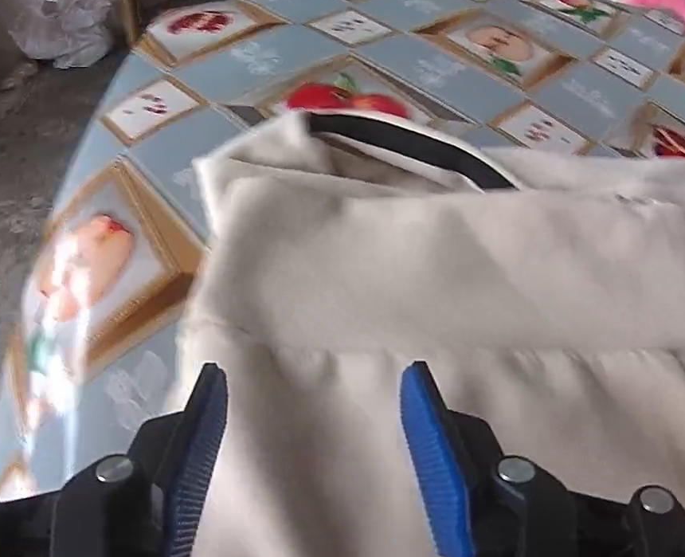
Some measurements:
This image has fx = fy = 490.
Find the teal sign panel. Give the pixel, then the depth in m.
I can't tell, because I don't see any teal sign panel.
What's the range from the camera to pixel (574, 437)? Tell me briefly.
Looks like 0.157 m.
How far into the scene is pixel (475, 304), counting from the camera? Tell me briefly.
0.195 m from the camera.
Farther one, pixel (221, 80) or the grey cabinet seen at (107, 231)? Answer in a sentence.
I'd need a view that shows the grey cabinet, and this one doesn't.
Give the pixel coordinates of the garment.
(507, 280)
